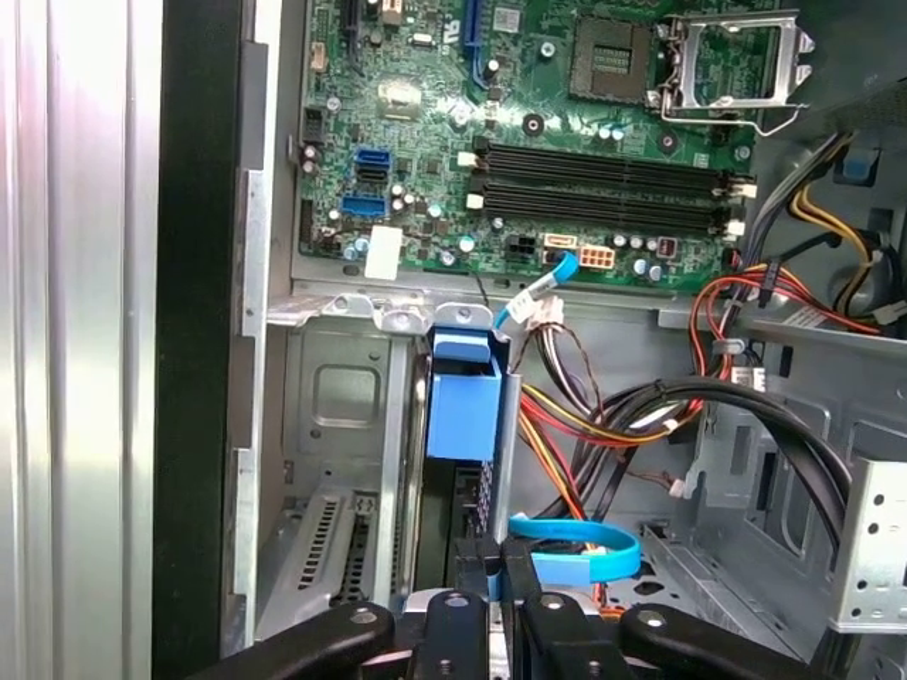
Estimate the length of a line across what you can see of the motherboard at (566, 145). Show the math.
True size ~ 24.8 cm
Endpoints: (299, 145), (751, 145)
Size in the image = 751 - 299 = 452 px
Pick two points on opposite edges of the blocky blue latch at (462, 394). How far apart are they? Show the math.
True size ~ 2.2 cm
Endpoints: (432, 392), (501, 397)
Size in the image = sqrt((501 - 432)**2 + (397 - 392)**2) = 69 px
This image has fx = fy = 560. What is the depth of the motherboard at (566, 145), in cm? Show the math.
Distance = focal length * true size / size in the image = 560 * 24.8 / 452 = 30.7 cm
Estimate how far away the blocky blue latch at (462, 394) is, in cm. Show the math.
Distance = focal length * true size / size in the image = 560 * 2.2 / 69 = 17.9 cm
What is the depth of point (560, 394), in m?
0.327
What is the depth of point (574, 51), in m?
0.297
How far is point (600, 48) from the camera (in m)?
0.299
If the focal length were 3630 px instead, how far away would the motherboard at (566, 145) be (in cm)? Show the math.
Distance = focal length * true size / size in the image = 3630 * 24.8 / 452 = 199.2 cm
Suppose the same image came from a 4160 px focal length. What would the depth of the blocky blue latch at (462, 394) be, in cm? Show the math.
Distance = focal length * true size / size in the image = 4160 * 2.2 / 69 = 132.6 cm
